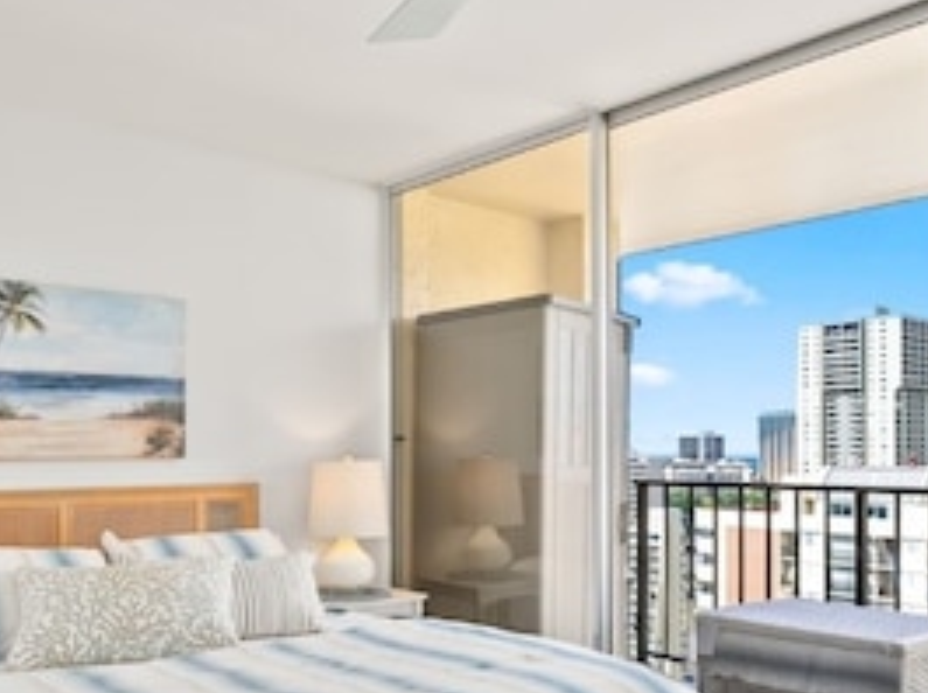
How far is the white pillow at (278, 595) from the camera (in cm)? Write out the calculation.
Opposite edges: (232, 606), (323, 606)
Actual size ≈ 28.7 cm
Apparent size = 323 - 232 = 91 px
Focal length ≈ 1010 px
Depth = focal length × actual size / apparent size = 1010 × 28.7 / 91 = 318.5 cm
